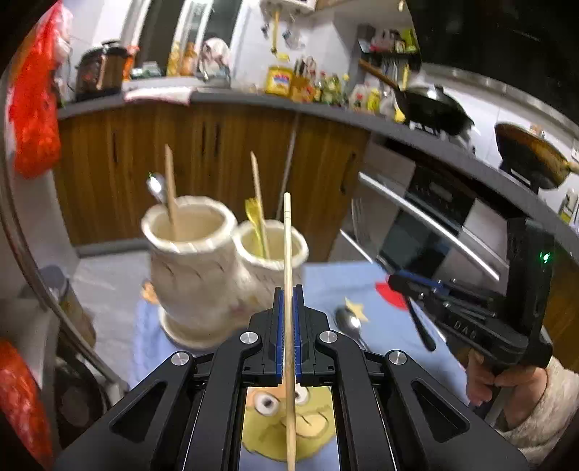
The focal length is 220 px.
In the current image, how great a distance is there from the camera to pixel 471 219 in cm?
38.7

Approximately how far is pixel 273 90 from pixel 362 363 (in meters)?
1.461

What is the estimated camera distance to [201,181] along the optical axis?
3.158ft

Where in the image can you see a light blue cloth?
[391, 326]

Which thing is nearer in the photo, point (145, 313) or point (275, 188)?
point (145, 313)

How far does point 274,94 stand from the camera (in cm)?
118.3

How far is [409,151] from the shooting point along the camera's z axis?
56.1 centimetres

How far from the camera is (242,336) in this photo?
82mm

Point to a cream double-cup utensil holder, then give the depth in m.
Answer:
(203, 275), 0.172 m

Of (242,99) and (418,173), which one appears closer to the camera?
(418,173)

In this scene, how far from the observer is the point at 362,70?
113.0cm

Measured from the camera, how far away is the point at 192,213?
21.2 cm

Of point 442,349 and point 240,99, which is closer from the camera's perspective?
point 442,349

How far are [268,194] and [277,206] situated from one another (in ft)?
0.345

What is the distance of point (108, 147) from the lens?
25.35 inches

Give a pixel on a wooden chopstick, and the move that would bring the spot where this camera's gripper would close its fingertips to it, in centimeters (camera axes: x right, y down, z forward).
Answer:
(288, 254), offset (-0.1, -2.5, 1.6)

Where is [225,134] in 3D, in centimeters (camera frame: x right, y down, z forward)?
(-28.8, -46.6, 88.3)

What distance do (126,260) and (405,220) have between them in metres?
1.249

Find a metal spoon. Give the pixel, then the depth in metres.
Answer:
(156, 187), 0.185 metres

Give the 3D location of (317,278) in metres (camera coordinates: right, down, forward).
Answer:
(0.047, 0.066, 0.373)

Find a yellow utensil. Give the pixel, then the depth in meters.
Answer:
(253, 214), 0.262 meters

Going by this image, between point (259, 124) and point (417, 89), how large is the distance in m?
0.700
